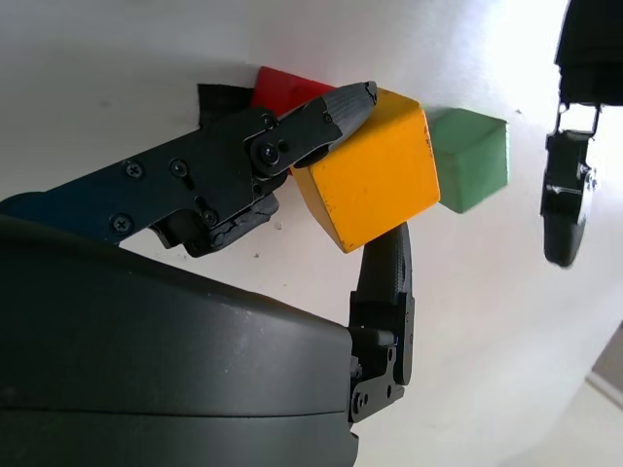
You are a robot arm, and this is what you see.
| distance from camera to the surface at column 361, row 56 | 231 millimeters |
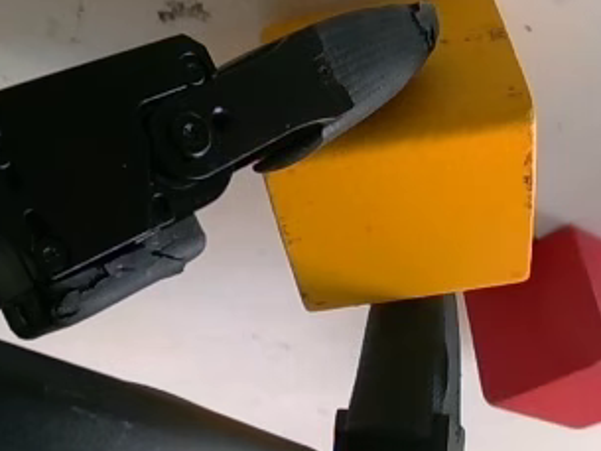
| distance from camera to the red block located at column 580, row 325 | 227 millimeters |
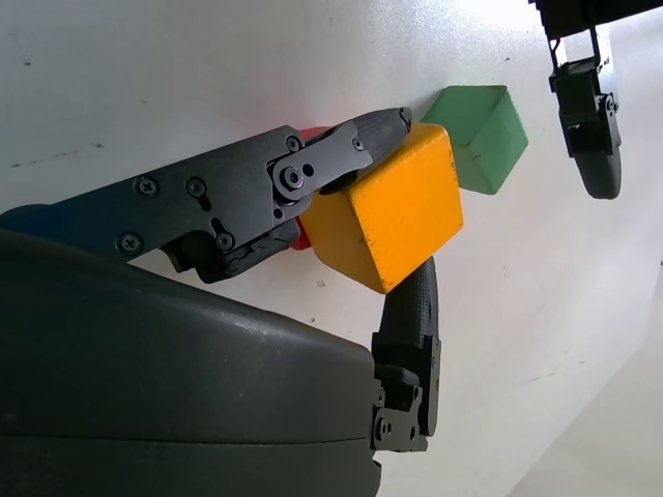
| distance from camera to the surface at column 463, row 127 | 245 millimeters |
